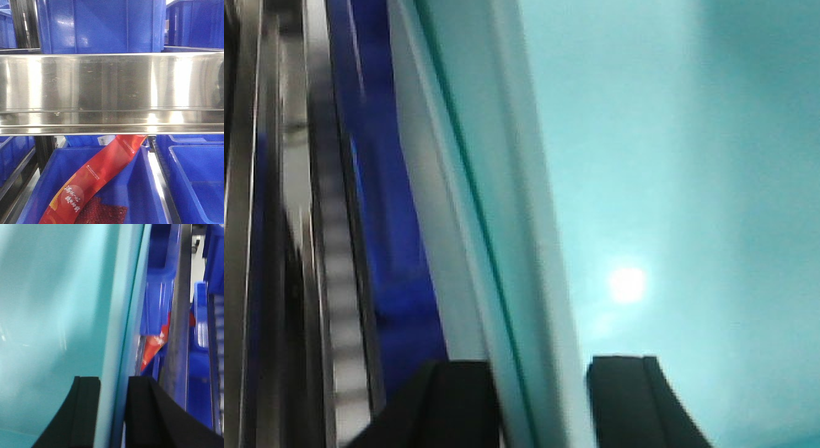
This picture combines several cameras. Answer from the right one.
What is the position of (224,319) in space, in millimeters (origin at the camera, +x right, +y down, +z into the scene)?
(-200, 64, 412)

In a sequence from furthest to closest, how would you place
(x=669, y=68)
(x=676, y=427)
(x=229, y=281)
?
(x=229, y=281) > (x=669, y=68) > (x=676, y=427)

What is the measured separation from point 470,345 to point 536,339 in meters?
0.050

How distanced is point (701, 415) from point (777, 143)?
0.354ft

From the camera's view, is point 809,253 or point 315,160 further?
point 315,160

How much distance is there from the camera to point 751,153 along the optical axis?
0.711 ft

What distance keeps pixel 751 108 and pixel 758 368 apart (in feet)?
0.327

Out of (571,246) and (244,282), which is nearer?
(571,246)

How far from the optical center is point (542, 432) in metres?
0.088

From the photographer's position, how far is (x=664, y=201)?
0.717 ft

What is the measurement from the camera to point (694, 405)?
9.33 inches

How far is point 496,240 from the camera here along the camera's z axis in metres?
0.101

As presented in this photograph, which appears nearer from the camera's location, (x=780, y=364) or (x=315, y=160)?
(x=780, y=364)

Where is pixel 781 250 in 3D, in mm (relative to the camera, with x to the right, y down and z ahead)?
(96, 10, 223)

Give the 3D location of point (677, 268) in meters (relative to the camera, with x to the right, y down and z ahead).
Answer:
(0.059, 0.017, 0.227)

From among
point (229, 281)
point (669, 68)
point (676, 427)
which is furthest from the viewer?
point (229, 281)

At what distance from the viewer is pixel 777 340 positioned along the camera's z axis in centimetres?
23.3

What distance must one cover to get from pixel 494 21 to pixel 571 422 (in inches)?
2.21

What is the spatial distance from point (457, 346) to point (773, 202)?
126 millimetres

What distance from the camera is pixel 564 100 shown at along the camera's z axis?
0.711 feet

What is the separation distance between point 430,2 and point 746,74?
14.2 centimetres

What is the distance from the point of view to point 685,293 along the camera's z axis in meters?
0.230

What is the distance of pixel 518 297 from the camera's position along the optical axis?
0.304 feet
